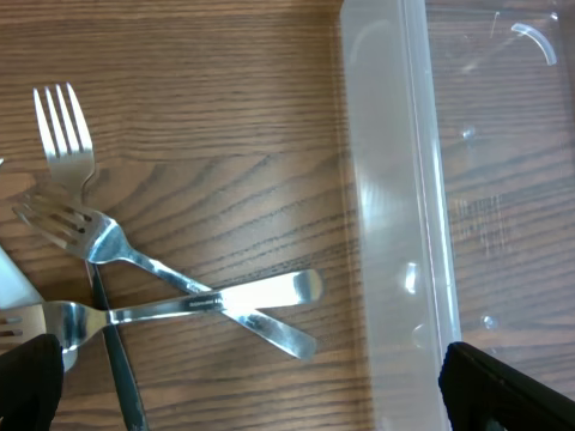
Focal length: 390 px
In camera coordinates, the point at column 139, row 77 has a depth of 22.1 cm.
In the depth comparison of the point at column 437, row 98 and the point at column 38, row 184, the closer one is the point at column 38, row 184.
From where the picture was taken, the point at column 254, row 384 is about 21.5 cm away.
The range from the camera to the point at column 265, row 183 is 23.0 cm.
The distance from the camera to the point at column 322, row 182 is 23.8 cm.
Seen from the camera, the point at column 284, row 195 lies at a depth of 23.2 cm.
